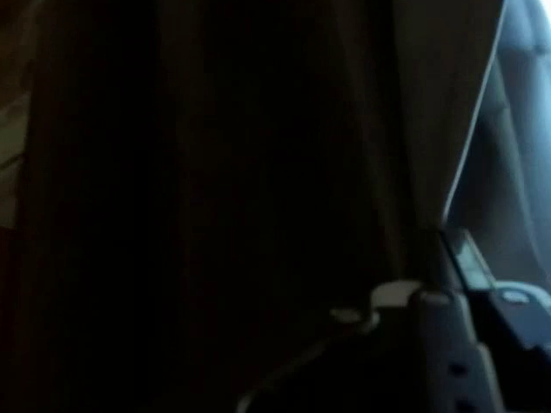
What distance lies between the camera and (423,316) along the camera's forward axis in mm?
118

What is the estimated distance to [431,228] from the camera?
0.160 m

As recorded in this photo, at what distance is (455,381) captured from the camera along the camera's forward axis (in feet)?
0.307

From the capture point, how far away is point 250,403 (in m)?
0.098

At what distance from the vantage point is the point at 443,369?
96 millimetres

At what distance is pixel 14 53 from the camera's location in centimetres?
77.7

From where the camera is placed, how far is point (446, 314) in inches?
4.65

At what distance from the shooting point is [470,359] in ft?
0.323

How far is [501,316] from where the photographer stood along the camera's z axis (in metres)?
0.120
